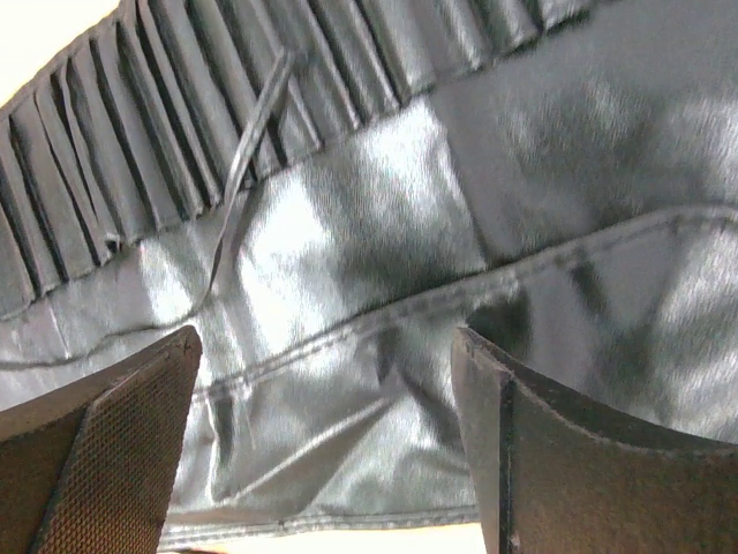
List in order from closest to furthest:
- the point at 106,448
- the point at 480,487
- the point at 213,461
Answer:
1. the point at 106,448
2. the point at 480,487
3. the point at 213,461

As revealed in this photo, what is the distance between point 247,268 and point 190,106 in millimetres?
66

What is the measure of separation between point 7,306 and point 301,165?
0.200 m

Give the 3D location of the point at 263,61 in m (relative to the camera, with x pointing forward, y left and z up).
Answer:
(0.171, 0.037, 0.075)

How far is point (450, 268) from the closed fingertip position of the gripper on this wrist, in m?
0.046

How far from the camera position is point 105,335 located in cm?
22.9

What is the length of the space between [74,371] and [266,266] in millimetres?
133

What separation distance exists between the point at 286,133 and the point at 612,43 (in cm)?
10.2

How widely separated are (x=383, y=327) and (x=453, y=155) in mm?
62

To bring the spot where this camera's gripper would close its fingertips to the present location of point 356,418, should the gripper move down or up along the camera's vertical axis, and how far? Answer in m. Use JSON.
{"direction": "down", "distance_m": 0.033}

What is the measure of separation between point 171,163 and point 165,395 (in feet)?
0.369

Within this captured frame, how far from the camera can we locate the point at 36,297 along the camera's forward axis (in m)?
0.245

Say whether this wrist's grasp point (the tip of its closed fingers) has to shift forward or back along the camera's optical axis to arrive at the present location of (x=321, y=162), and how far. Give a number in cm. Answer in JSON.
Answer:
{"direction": "forward", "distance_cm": 2.2}

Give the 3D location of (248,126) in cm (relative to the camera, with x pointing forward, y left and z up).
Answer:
(17.4, 4.3, 5.4)

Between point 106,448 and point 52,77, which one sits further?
point 52,77

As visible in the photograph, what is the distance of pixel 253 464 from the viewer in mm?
207

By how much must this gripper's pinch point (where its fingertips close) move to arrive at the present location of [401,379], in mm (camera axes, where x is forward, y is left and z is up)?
(26, -24, -17)

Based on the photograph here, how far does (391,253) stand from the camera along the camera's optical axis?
0.550 ft

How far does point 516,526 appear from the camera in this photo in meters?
0.093

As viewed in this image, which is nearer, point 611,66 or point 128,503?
point 128,503

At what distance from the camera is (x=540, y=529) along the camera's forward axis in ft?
0.269

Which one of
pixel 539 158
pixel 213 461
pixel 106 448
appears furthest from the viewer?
pixel 213 461

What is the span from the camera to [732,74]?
125 mm

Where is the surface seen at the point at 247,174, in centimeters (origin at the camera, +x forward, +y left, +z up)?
(17.9, 4.5, 3.7)

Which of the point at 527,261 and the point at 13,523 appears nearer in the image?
the point at 13,523

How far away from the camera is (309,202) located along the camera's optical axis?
176mm

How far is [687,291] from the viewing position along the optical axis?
0.137 m
